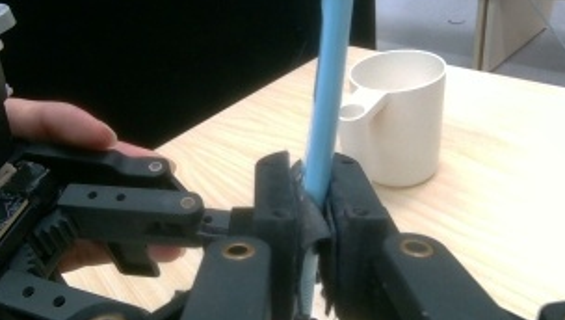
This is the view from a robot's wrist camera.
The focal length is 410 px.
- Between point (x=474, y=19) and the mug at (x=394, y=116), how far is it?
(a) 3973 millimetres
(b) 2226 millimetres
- b
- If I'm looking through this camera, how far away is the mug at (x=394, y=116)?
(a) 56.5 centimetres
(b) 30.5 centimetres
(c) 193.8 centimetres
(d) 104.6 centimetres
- b
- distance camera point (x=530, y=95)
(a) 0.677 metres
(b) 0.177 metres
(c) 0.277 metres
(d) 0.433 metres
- d
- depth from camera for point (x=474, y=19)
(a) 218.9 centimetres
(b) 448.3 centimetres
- a
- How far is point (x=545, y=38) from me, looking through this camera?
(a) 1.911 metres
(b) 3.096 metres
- a
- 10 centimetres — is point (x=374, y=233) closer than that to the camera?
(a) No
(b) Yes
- b
